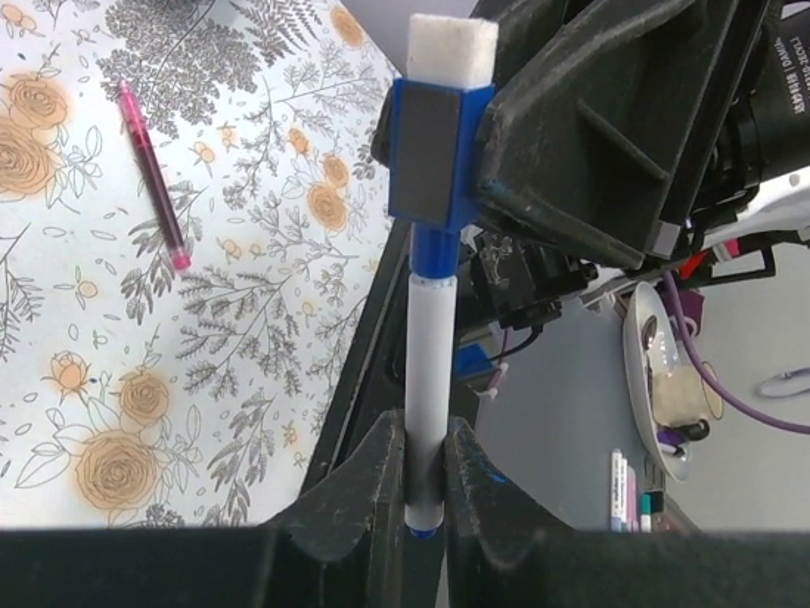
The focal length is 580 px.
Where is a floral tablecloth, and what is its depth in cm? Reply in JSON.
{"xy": [58, 291], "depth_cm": 29.5}
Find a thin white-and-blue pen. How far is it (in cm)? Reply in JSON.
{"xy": [430, 365], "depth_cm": 11.0}
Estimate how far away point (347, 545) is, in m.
0.07
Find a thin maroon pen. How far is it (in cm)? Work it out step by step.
Position in the image: (154, 173)
Endpoints: (122, 81), (183, 271)
Size in the image = √((183 - 122)² + (271 - 81)²) = 200 px
Physical size ≈ 12.4 cm
Depth = focal length · physical size / size in the image = 580 · 12.4 / 200 = 36.0 cm
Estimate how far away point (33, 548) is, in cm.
3.3
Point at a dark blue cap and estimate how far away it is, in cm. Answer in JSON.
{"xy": [435, 158], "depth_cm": 9.1}
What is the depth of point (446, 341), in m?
0.11
